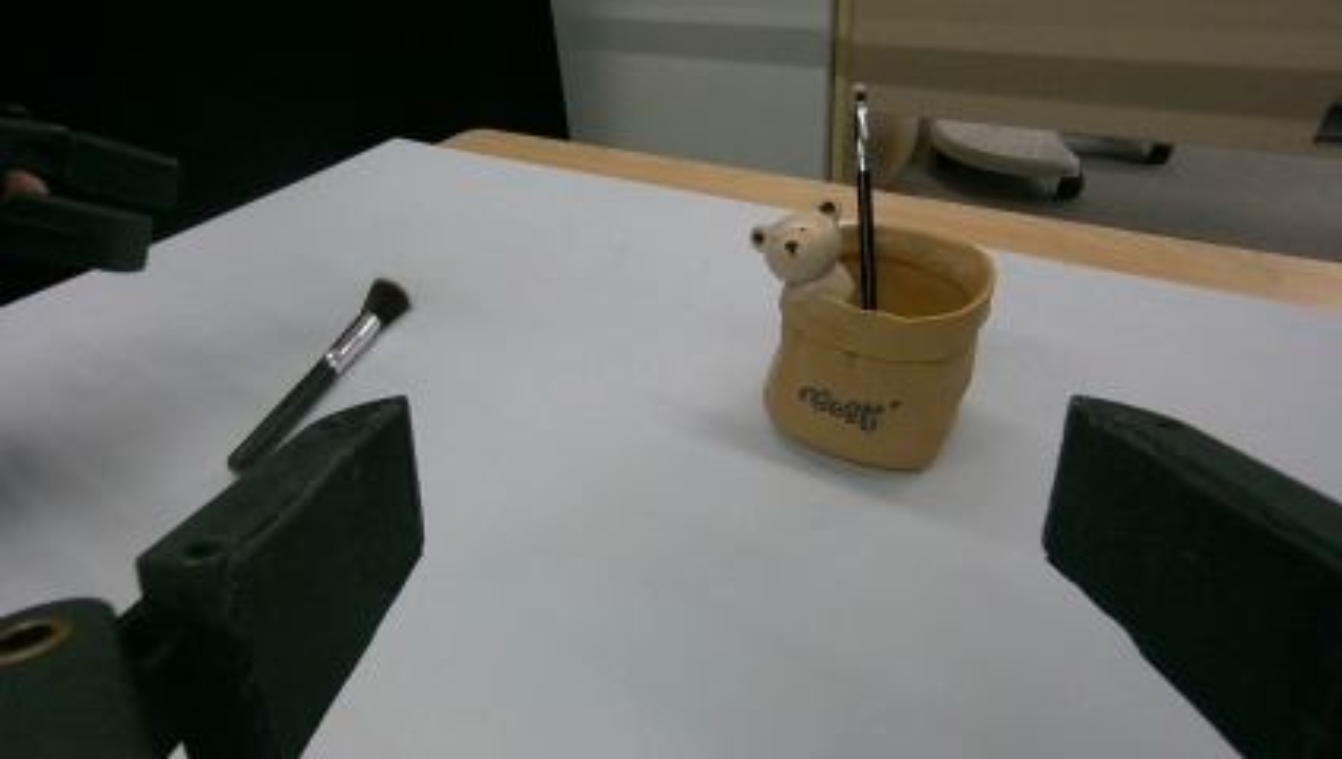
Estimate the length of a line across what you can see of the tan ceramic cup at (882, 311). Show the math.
Physical size ≈ 9.5 cm
Edges: (843, 455), (904, 233)
Size in pixels = √((904 - 843)² + (455 - 233)²) = 230 px
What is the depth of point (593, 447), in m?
0.308
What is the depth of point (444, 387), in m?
0.354
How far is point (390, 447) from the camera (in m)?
0.081
